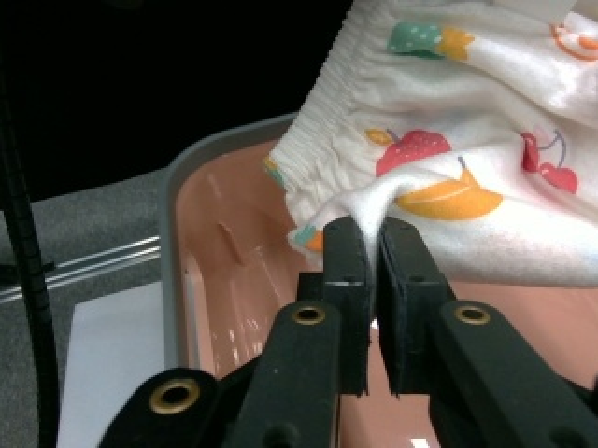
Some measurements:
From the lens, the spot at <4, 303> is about 45.0 inches away.
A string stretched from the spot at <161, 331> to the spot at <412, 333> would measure 8.1 inches.
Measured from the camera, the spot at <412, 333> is 2.9 inches away.
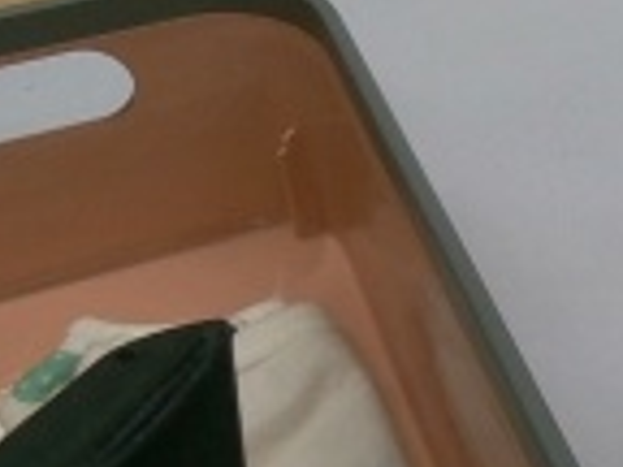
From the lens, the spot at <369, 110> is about 8.6 inches away.
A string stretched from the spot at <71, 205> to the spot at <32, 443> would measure 9.1 inches.
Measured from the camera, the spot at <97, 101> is 15.1 inches away.
